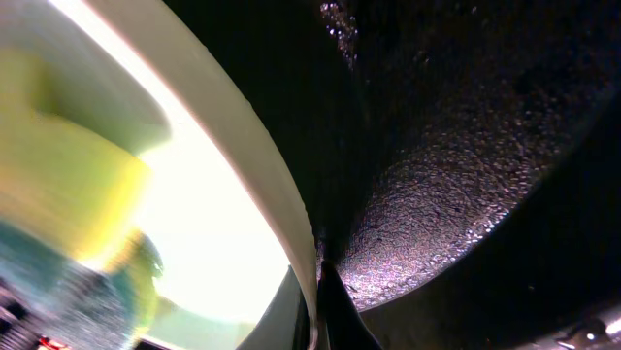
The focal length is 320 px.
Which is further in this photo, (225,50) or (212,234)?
(212,234)

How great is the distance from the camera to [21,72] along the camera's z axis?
0.084 m

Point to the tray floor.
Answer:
[445,175]

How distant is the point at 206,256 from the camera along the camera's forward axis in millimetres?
124

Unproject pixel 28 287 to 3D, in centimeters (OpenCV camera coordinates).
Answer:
(-8.3, 3.4, 9.3)

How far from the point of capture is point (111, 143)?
9.3 centimetres

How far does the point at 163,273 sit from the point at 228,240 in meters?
0.059

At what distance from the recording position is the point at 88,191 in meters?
0.089

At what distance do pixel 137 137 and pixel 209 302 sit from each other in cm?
9.4

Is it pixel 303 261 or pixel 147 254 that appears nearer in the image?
pixel 303 261

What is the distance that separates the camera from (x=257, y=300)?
5.19 inches

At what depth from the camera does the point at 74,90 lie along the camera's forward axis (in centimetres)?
8.6

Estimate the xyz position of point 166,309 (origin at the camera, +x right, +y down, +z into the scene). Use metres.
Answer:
(-0.075, 0.072, 0.165)

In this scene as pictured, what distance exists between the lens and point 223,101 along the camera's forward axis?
0.223ft

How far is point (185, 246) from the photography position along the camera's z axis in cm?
12.5

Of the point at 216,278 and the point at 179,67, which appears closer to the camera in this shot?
the point at 179,67

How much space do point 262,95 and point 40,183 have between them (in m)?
0.065

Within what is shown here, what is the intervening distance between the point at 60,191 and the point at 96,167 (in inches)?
0.42
